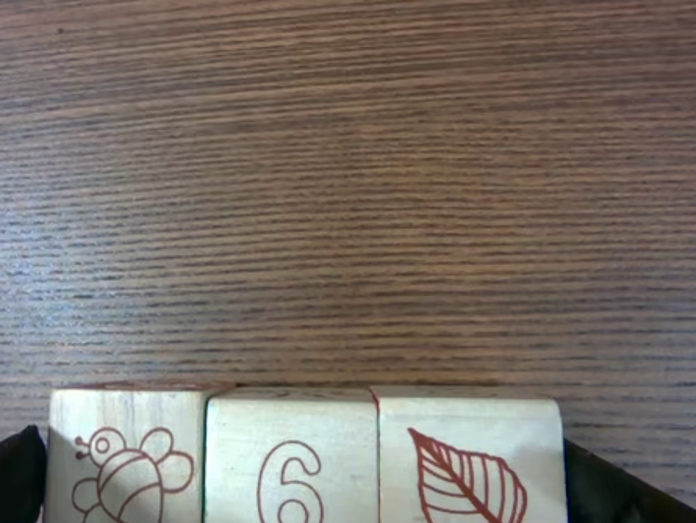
Sideways move to line up with the bee cube located at (x=127, y=434), please. 1.0 in to the left
How far is the bee cube located at (x=127, y=434) from me, looking through this camera? 3.2 in
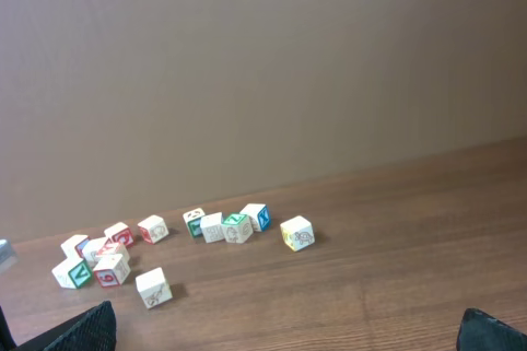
Sideways move to line up with the bee cube located at (x=296, y=227), please. 0.4 in to the right
How far is the bee cube located at (x=296, y=227) from me, looking through this camera? 17.6 in
